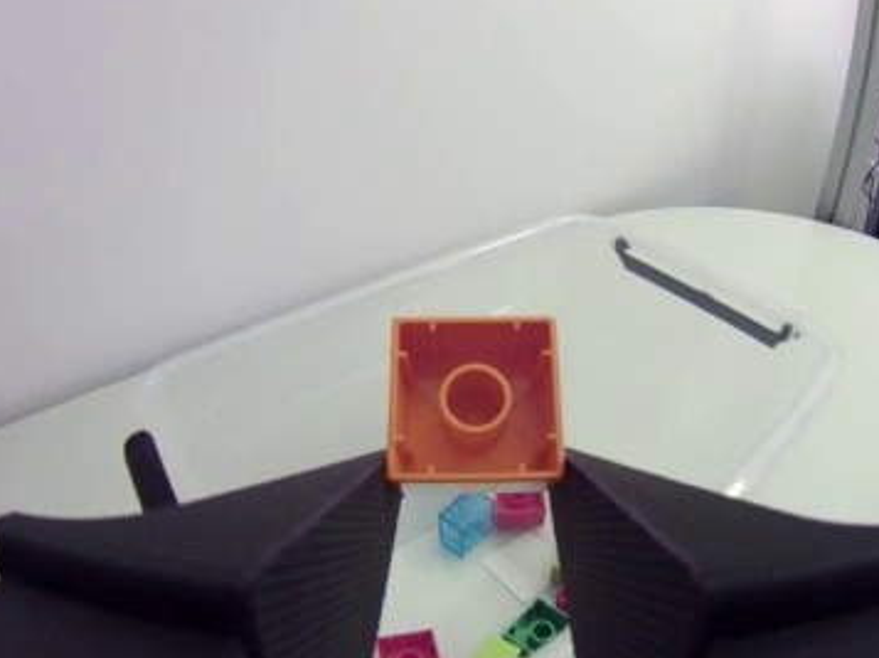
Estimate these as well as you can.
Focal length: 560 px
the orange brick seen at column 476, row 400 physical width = 1.3 inches
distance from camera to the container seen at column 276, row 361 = 9.4 inches
